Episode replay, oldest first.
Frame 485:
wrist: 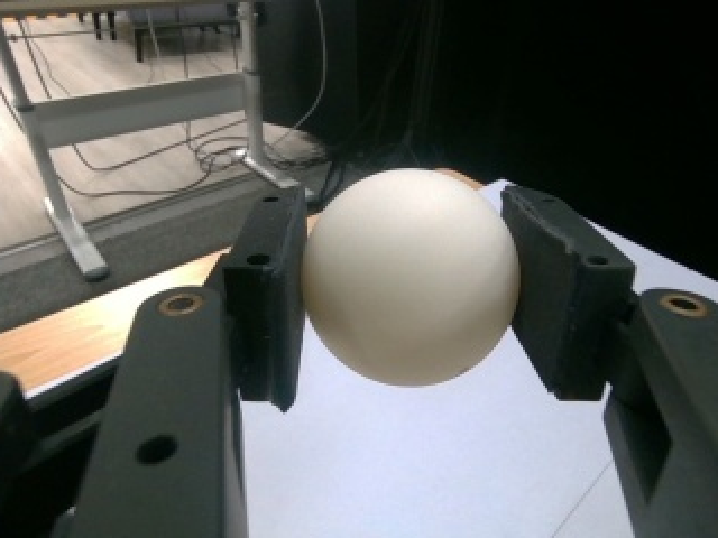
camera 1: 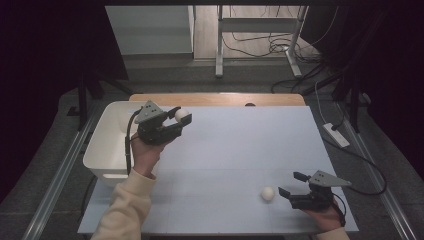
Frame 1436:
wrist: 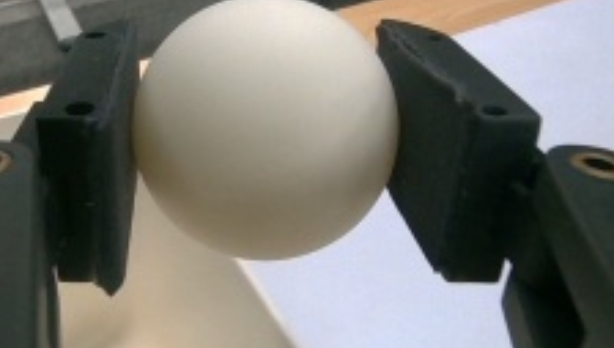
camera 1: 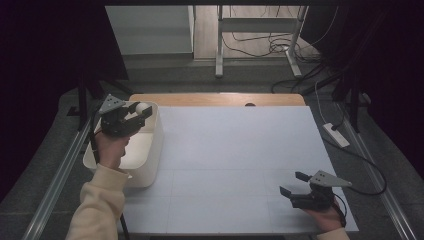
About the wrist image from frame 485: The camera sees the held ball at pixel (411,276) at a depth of 0.1 meters.
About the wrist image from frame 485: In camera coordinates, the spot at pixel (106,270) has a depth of 1.5 meters.
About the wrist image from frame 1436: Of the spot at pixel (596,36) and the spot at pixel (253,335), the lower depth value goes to the spot at pixel (253,335).
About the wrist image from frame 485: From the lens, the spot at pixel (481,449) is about 0.3 meters away.
